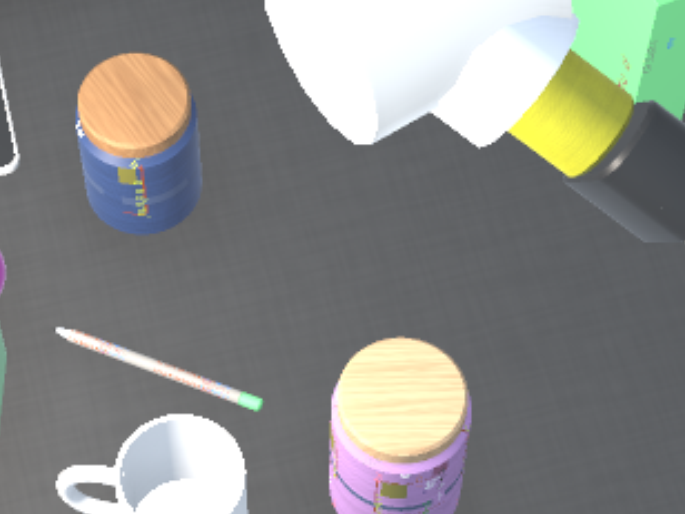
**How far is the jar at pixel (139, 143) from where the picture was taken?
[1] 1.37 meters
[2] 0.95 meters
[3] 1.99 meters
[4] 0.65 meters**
1

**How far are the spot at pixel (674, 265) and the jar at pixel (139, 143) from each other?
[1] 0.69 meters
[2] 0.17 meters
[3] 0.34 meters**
3

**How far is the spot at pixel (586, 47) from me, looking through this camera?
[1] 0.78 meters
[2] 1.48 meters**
2

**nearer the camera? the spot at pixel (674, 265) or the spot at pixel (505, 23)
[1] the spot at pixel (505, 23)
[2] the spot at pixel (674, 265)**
1

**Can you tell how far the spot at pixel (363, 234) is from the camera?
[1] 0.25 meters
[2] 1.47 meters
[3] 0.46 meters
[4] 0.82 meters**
2

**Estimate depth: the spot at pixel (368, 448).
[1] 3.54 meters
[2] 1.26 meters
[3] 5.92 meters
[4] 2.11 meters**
2

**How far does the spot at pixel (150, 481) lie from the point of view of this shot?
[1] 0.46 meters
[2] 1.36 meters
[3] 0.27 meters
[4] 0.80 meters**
2

